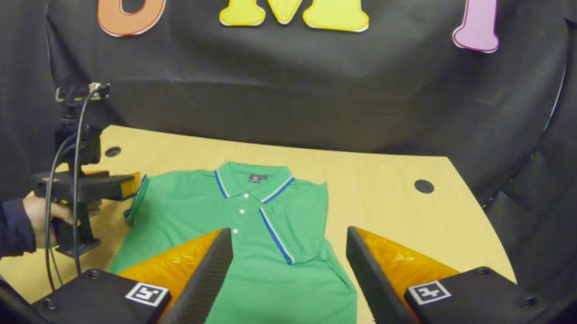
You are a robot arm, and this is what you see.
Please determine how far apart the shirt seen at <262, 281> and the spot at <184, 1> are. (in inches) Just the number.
28.0

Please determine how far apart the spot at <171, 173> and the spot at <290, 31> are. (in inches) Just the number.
18.7

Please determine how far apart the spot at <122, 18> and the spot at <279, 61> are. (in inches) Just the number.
19.9

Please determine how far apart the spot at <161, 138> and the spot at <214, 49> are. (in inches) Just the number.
13.5

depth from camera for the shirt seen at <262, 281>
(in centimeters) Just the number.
35.4

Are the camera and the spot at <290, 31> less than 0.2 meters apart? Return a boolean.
False

